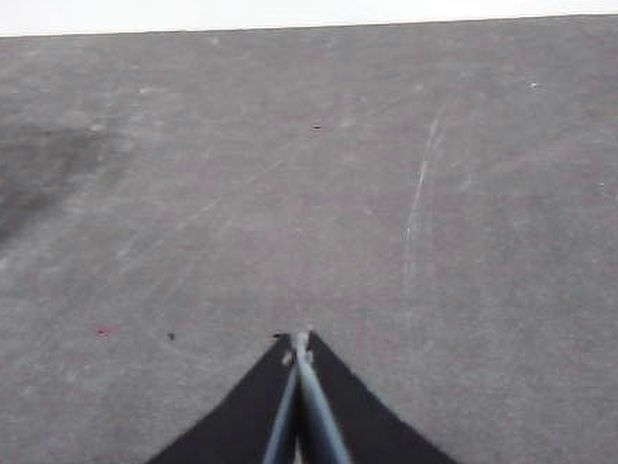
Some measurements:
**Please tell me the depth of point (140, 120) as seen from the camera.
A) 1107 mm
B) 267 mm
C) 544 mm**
C

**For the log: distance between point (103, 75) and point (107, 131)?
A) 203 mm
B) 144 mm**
B

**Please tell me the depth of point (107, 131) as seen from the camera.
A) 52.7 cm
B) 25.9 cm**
A

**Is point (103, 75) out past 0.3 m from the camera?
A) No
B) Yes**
B

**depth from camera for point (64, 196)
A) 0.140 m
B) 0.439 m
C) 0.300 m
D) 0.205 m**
B

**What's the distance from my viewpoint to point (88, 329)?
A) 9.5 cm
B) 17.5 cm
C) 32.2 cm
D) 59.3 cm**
C

